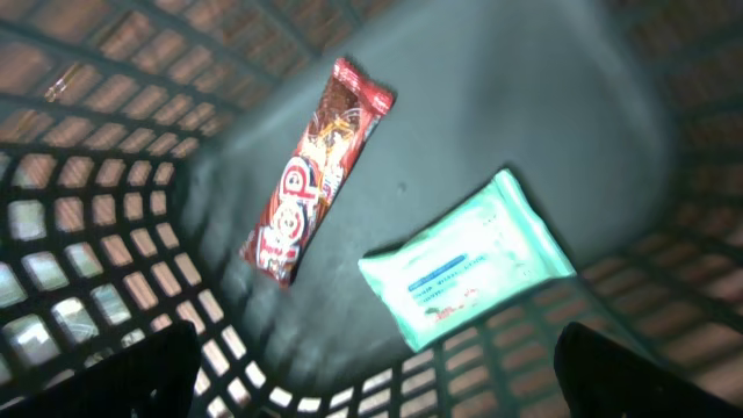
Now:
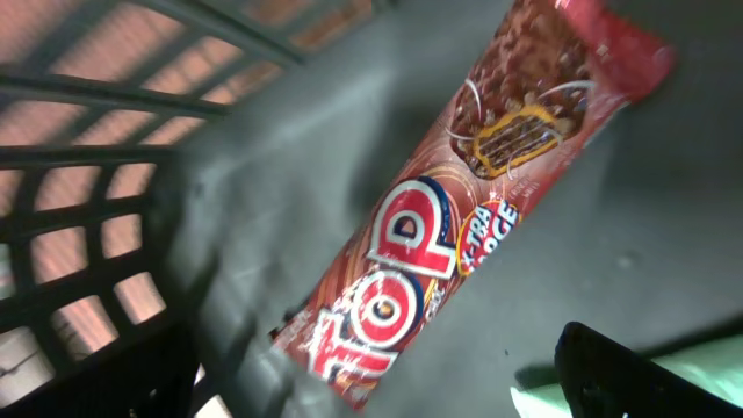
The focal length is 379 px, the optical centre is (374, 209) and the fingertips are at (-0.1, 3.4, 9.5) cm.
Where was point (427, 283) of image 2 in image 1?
[307, 205]
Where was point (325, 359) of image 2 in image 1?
[264, 255]
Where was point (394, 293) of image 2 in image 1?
[293, 213]
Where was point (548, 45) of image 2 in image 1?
[341, 95]
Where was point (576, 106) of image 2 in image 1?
[356, 118]
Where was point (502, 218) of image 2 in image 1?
[336, 171]
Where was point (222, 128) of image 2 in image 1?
[206, 147]
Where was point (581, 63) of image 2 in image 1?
[355, 101]
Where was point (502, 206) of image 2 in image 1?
[335, 165]
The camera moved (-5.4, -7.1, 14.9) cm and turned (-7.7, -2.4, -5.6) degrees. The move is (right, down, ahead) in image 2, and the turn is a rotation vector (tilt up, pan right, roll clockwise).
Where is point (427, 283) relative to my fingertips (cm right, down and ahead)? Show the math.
In image 1: (307, 205)
Lens distortion: small
Without the rotation = (307, 205) rotated by (7.7, 2.4, 5.6) degrees = (326, 148)
Parallax in y = 148 - 283 = -135 px
Pixels from centre = 148 - 209 = -61 px
Depth = (focal length × move down - pixels from centre × move ahead) / parallax = (379 × (-7.1) - (-61) × 14.9) / (-135) = (-2690.9 - (-908.9)) / (-135) = -1782 / (-135) = 13.2 cm
Right of the camera = (x - centre x) × depth / focal length = (427 - 374) × 13.2 / 379 = 1.8 cm
Down from the camera = (y - centre y) × depth / focal length = (283 - 209) × 13.2 / 379 = 2.6 cm
Offset = (right, down, depth) - fingertips = (1.8, 2.6, 13.2) - (-0.1, 3.4, 9.5) = (1.9, -0.8, 3.7) cm
Would closing now pinch that exact spot? no
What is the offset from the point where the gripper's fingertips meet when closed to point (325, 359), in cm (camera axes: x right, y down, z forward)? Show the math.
In image 1: (264, 255)
Lens distortion: small
Without the rotation = (264, 255) rotated by (7.7, 2.4, 5.6) degrees = (280, 194)
Parallax in y = 194 - 359 = -165 px
Pixels from centre = 194 - 209 = -15 px
Depth = (focal length × move down - pixels from centre × move ahead) / parallax = (379 × (-7.1) - (-15) × 14.9) / (-165) = (-2690.9 - (-223.5)) / (-165) = -2467.4 / (-165) = 15.0 cm
Right of the camera = (x - centre x) × depth / focal length = (325 - 374) × 15.0 / 379 = -1.9 cm
Down from the camera = (y - centre y) × depth / focal length = (359 - 209) × 15.0 / 379 = 5.9 cm
Offset = (right, down, depth) - fingertips = (-1.9, 5.9, 15.0) - (-0.1, 3.4, 9.5) = (-1.8, 2.5, 5.5) cm
Would closing now pinch that exact spot? no
